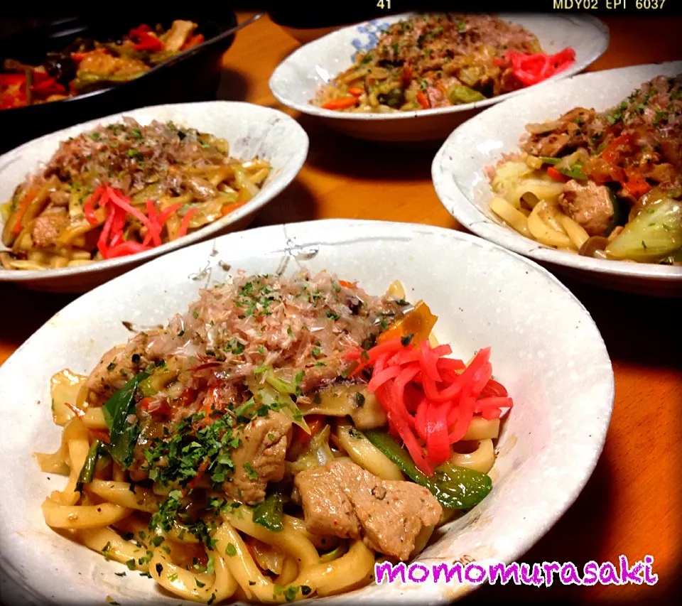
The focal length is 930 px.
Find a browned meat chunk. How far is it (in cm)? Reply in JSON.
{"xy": [365, 507], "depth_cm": 31.9}
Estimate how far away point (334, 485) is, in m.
0.323
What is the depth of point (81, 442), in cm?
36.1
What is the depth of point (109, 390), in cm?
36.9
